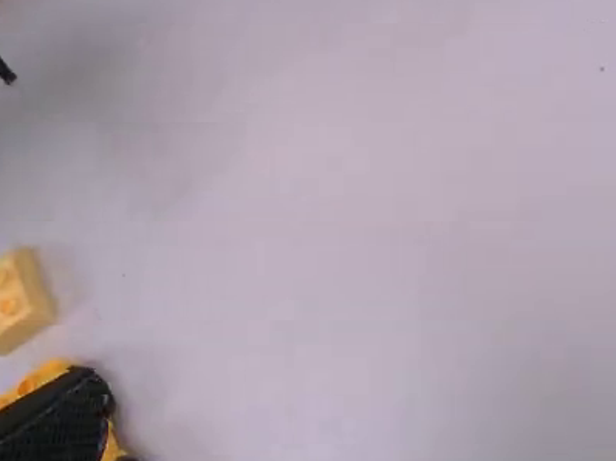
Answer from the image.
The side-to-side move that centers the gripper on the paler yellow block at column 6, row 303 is 7.4in left.
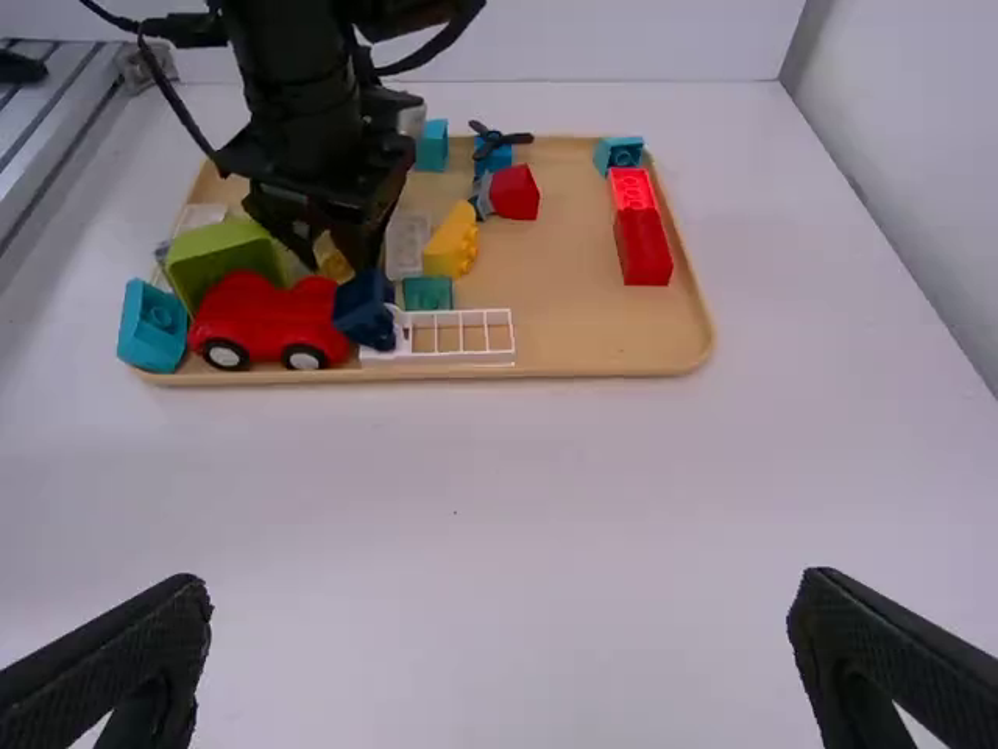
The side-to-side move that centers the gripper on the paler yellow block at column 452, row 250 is 1.4in left.
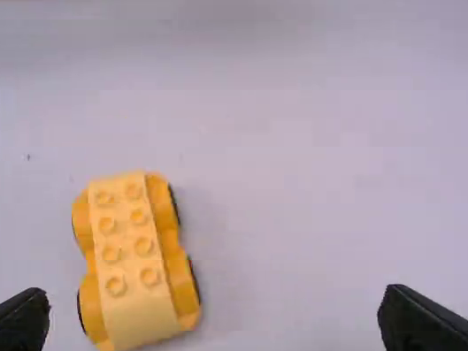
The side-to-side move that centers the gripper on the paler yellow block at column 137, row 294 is 1.5in left.
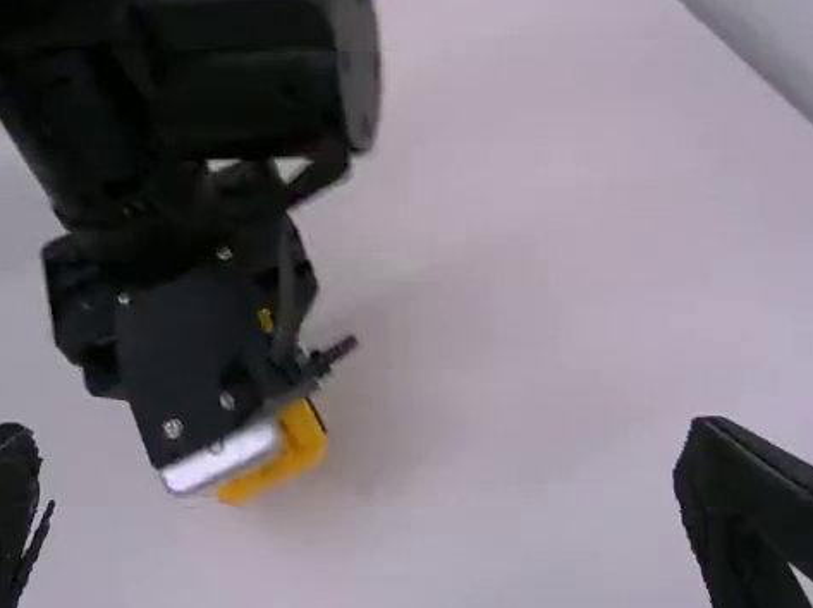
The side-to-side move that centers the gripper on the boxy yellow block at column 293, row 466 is 1.3in left.
